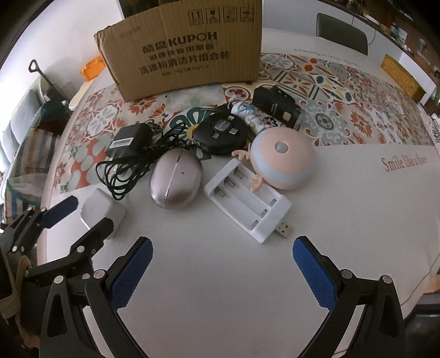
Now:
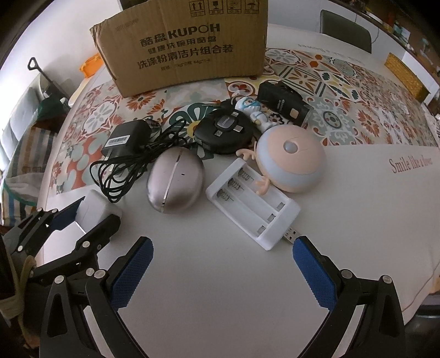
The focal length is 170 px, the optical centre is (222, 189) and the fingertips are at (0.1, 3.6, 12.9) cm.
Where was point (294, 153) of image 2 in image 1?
[285, 153]
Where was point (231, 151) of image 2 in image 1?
[228, 151]
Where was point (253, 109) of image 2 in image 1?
[247, 113]
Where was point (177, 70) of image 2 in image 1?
[177, 76]
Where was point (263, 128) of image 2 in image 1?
[257, 130]
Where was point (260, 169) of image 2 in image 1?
[253, 168]
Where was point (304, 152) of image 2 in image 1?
[295, 152]
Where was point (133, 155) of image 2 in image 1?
[136, 156]
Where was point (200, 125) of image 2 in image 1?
[198, 128]
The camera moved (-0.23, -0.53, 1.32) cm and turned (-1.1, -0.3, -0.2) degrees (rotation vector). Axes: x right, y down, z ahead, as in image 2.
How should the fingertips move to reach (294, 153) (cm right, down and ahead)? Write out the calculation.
Match in image 1: (285, 153)
Lens distortion: small
With the camera's turn undone = (285, 153) rotated by (1.1, 0.3, 0.2) degrees = (286, 150)
Disparity in x = 286 - 294 = -8 px, too small to triangulate
Depth by eye ≈ 13.1 cm
Right of the camera ≈ 6.0 cm
Down from the camera ≈ -3.0 cm
Offset = (right, down, depth) - fingertips = (6.0, -3.0, 13.1) - (0.1, 3.6, 12.9) = (5.9, -6.6, 0.2) cm
Between the fingers? no
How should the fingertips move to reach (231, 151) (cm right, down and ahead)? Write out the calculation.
Match in image 1: (228, 151)
Lens distortion: small
With the camera's turn undone = (228, 151) rotated by (1.1, 0.3, 0.2) degrees = (229, 148)
Disparity in y = 148 - 151 = -3 px, too small to triangulate
Depth by eye ≈ 15.6 cm
Right of the camera = (x - centre x) · depth / focal length = (231 - 222) · 15.6 / 170 = 0.8 cm
Down from the camera = (y - centre y) · depth / focal length = (151 - 189) · 15.6 / 170 = -3.5 cm
Offset = (right, down, depth) - fingertips = (0.8, -3.5, 15.6) - (0.1, 3.6, 12.9) = (0.7, -7.1, 2.7) cm
Between the fingers? no
